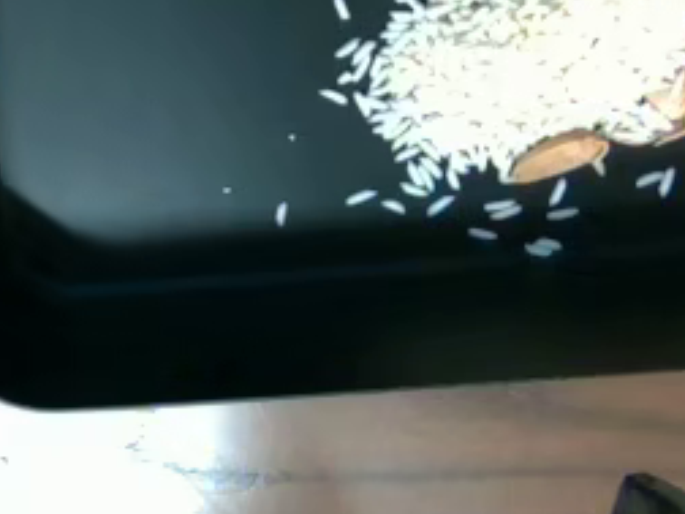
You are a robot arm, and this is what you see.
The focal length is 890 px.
- In this picture, how far from the camera is the point at x=531, y=74? A rough figure will do. Write numbers in words.
- two hundred seven millimetres
- What depth would a depth sensor at the camera report for the point at x=409, y=308? A rough figure will do. Write numbers in words.
- two hundred nineteen millimetres
- I'd like the distance from the camera to the point at x=626, y=382. A rough figure will do. Write numbers in words.
- two hundred fifty-three millimetres
- Estimate how far from the lens the point at x=680, y=284 is. A rough figure will do. Write numbers in words.
- two hundred thirty millimetres
- Guess how far the point at x=4, y=455 is from the lens. A rough figure will do. Write numbers in words.
- two hundred thirty-five millimetres
- Between the point at x=270, y=17 and the point at x=664, y=466, which is at greater depth?
- the point at x=664, y=466
